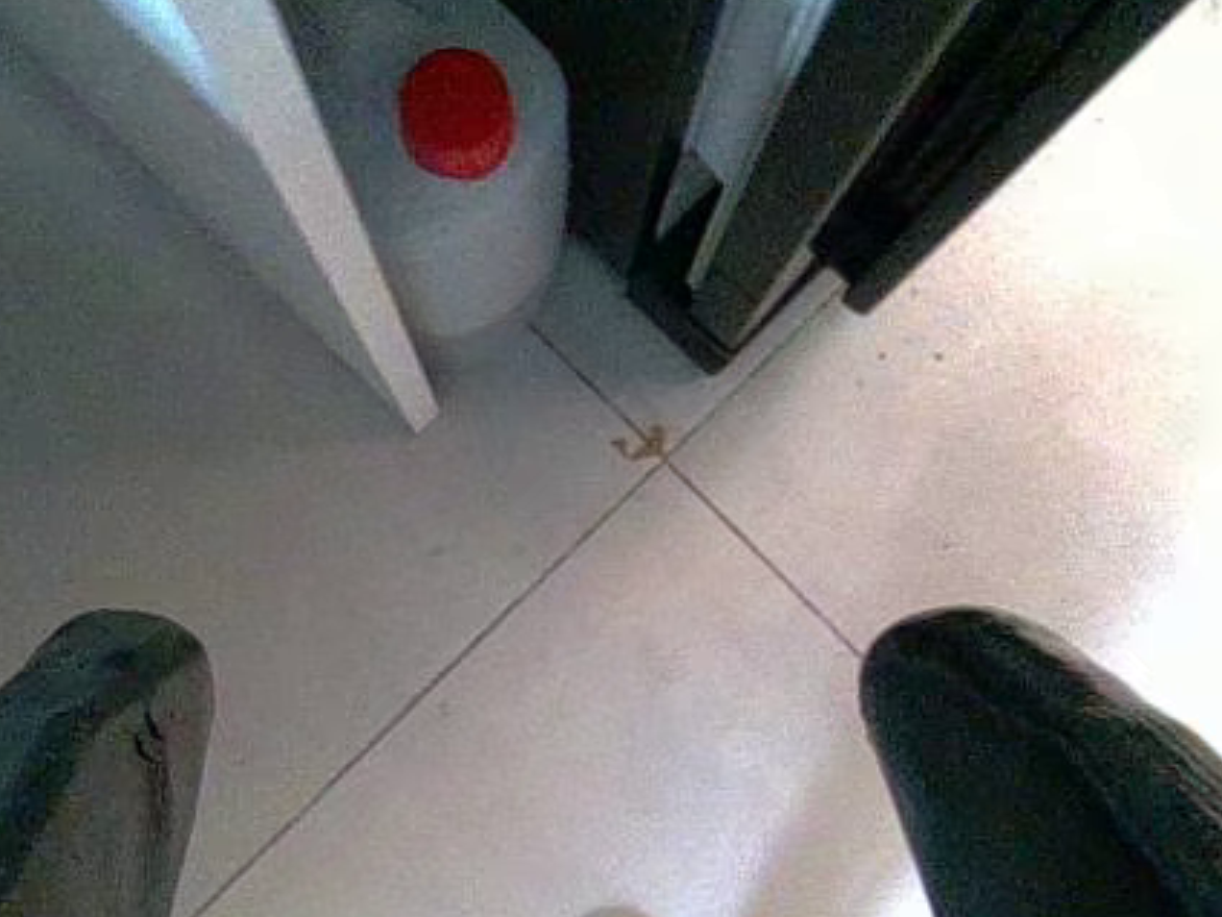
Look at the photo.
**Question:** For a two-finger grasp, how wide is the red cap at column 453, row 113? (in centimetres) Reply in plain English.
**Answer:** The red cap at column 453, row 113 measures 4.2 centimetres across.

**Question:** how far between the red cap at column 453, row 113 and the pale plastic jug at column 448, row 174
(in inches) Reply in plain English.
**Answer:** The straight-line distance between the red cap at column 453, row 113 and the pale plastic jug at column 448, row 174 is 0.9 inches.

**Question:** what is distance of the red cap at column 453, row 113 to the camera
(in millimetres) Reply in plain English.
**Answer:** The distance between the lens and the red cap at column 453, row 113 is 429 millimetres.

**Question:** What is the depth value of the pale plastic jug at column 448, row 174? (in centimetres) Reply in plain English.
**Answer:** Seen from the camera, the pale plastic jug at column 448, row 174 lies at a depth of 44.5 centimetres.

